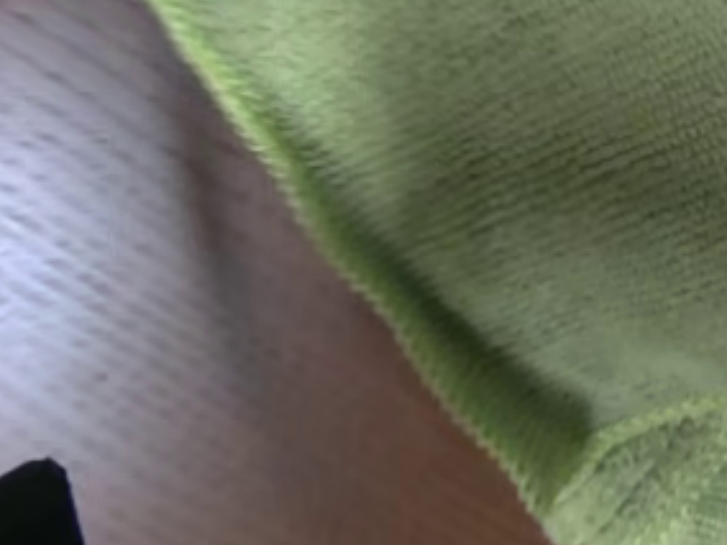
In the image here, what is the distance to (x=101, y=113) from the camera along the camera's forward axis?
5.60 inches

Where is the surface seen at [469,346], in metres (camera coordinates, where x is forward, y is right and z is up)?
(0.150, 0.019, -0.013)

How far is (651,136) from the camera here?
0.441 ft

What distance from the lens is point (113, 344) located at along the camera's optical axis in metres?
0.16

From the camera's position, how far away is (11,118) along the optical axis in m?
0.14

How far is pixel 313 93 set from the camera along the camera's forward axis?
0.14 m

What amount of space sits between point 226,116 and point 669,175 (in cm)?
7.5

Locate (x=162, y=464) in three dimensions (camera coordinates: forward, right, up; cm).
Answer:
(16.3, -3.8, -3.6)

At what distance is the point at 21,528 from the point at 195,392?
72 mm

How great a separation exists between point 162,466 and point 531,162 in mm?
90

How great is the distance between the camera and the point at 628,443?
0.15m

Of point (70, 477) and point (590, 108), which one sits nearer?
point (590, 108)

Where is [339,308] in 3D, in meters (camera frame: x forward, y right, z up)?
(0.151, -0.004, -0.006)

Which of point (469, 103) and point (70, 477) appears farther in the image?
point (70, 477)

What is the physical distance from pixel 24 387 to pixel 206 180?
5.4cm

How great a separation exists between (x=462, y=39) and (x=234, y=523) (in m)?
0.10

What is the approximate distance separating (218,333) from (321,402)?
23 mm

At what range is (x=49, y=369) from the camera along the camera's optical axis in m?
0.16

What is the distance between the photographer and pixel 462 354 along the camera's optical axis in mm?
150

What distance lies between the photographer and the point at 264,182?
144mm
